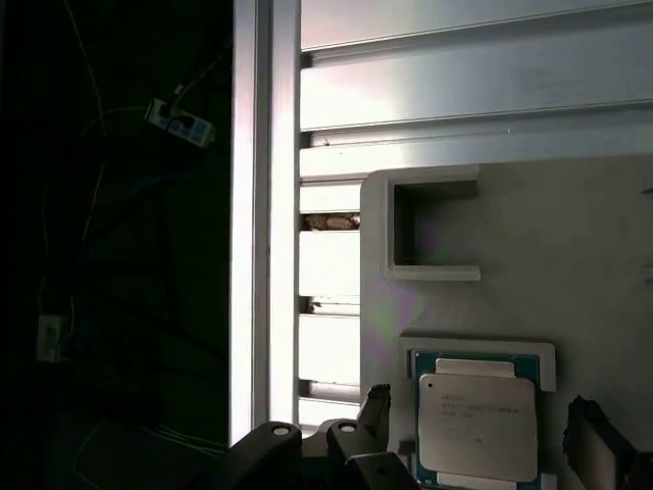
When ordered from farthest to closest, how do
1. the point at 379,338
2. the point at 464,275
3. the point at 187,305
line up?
1. the point at 187,305
2. the point at 379,338
3. the point at 464,275

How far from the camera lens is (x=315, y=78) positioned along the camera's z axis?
7.99 inches

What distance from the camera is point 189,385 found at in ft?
3.587

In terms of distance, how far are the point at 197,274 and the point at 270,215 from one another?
0.959m

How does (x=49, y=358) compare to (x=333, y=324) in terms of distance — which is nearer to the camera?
(x=333, y=324)

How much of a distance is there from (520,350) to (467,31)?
128 mm

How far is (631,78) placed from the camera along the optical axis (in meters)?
0.137

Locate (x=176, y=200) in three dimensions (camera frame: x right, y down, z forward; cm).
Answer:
(-40.3, -14.2, 109.6)

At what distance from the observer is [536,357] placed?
5.57 inches

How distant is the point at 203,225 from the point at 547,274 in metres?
1.035

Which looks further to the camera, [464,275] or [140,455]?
[140,455]

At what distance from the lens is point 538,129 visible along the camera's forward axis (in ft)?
0.494

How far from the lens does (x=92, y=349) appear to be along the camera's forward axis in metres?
1.262

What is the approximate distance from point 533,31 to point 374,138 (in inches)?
2.87

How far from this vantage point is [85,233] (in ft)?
4.074

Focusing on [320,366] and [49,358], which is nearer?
[320,366]

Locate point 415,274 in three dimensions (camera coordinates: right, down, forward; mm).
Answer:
(32, 7, 142)

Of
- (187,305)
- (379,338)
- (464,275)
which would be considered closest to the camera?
(464,275)

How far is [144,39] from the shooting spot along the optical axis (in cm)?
117.2

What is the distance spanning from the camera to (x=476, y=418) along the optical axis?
146mm

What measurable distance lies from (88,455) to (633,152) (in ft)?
5.157

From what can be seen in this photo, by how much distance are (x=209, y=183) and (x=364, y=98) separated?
3.195 ft

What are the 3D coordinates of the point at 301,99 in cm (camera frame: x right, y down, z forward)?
(-1.2, -7.8, 20.6)
